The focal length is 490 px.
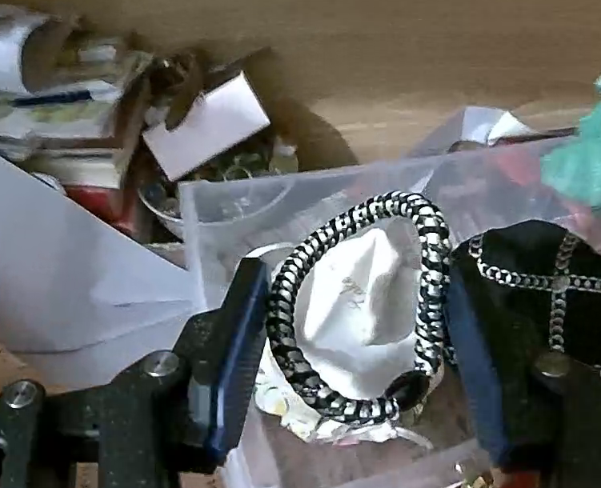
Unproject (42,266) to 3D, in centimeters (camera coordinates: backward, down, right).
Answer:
(-23.4, 1.7, -13.5)

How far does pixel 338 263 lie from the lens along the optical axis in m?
0.205

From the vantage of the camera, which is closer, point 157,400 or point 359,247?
point 157,400

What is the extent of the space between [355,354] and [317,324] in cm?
2.0

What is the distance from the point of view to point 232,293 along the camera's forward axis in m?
0.110

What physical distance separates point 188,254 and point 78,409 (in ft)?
0.429

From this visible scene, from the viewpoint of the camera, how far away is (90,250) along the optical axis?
260 millimetres

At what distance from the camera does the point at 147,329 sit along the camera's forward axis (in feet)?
0.878

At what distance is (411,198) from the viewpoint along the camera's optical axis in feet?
0.415

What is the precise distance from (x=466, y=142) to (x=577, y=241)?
0.192 m

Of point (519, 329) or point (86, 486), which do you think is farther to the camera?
point (86, 486)

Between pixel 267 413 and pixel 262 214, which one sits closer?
pixel 267 413

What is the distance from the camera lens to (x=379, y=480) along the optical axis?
0.146 metres

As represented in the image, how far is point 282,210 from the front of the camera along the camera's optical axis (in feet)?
0.869

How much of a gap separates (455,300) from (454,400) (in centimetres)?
15.4

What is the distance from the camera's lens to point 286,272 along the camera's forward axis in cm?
13.2

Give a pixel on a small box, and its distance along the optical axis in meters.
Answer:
(210, 125), 0.278 meters

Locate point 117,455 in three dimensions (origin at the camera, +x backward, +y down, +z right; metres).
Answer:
(-0.065, 0.032, -0.027)

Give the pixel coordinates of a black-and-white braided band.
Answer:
(361, 317)
